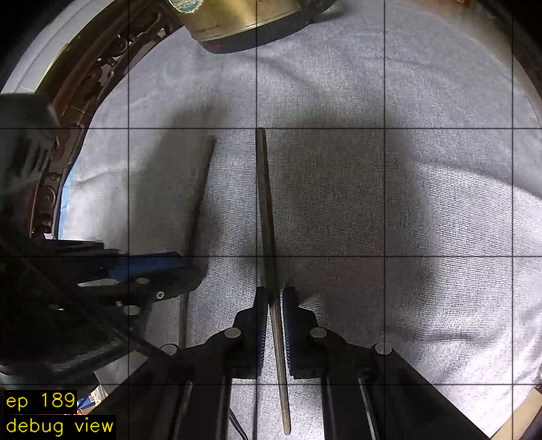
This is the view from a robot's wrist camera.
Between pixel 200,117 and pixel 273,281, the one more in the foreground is pixel 273,281.
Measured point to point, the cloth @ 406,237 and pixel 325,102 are eleven centimetres apart.
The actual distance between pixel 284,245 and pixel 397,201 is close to seven centimetres.
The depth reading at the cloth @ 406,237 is ten centimetres.
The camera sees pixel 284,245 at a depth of thirteen centimetres.
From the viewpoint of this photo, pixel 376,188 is eleven centimetres away.
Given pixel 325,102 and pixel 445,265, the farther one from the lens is pixel 325,102.
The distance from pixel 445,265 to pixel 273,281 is eleven centimetres.
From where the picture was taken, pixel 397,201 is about eleven centimetres away.
